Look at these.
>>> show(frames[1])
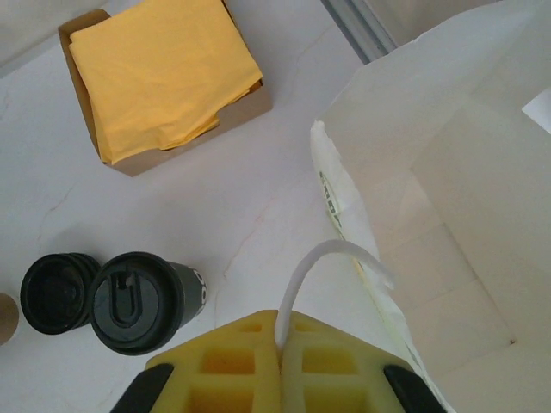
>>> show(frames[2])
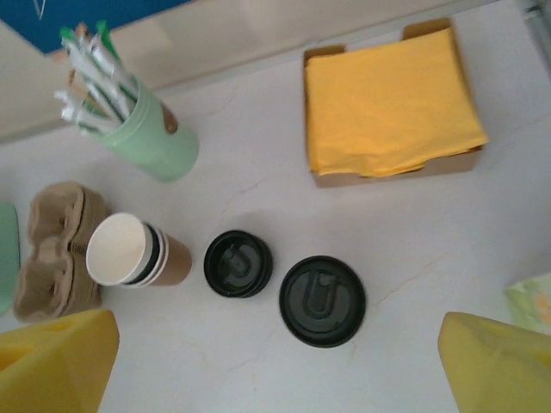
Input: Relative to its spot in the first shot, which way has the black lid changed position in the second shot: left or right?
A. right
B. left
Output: A. right
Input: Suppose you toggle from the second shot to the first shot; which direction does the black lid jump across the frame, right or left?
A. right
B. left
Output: B. left
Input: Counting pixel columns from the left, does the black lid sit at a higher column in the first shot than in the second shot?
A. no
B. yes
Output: A. no
